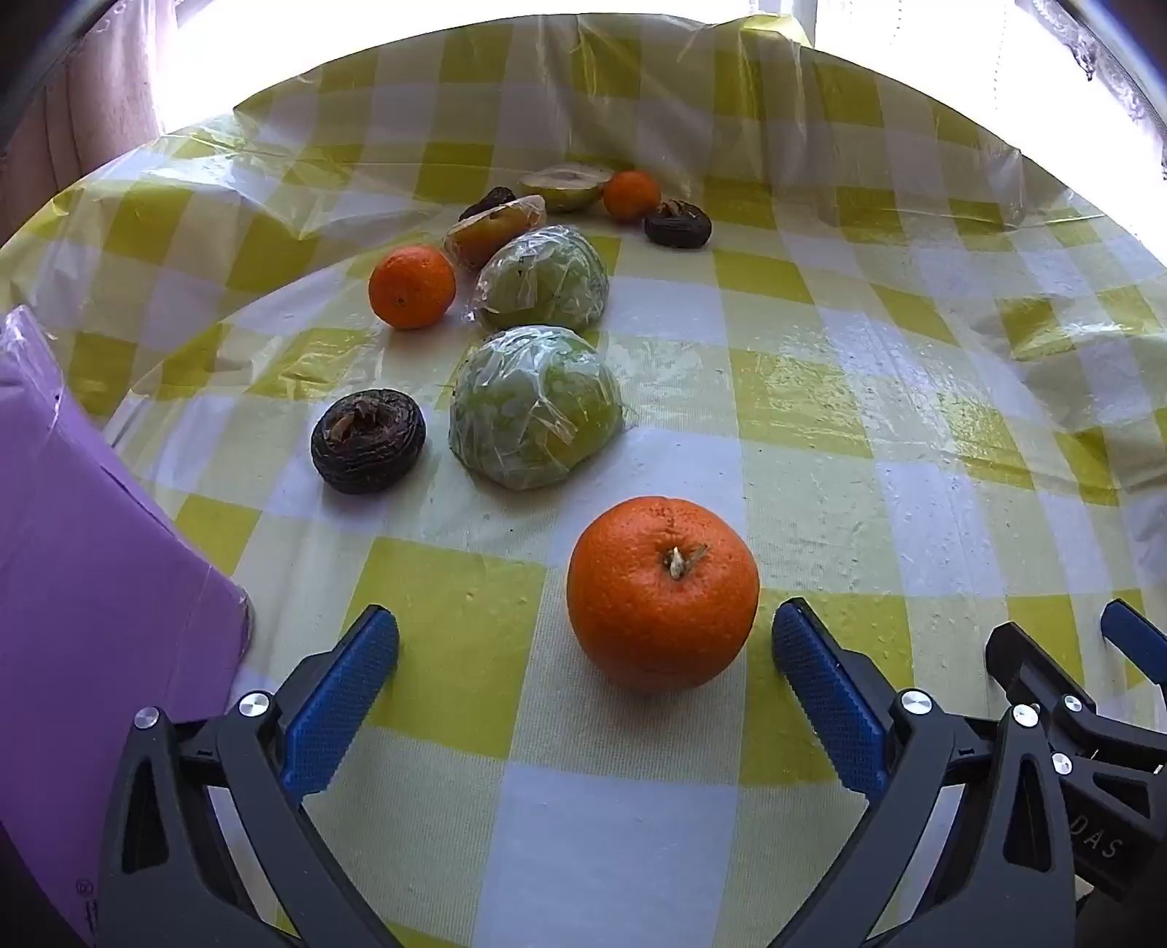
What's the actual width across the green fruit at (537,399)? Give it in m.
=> 0.056
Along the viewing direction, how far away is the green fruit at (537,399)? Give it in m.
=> 0.126
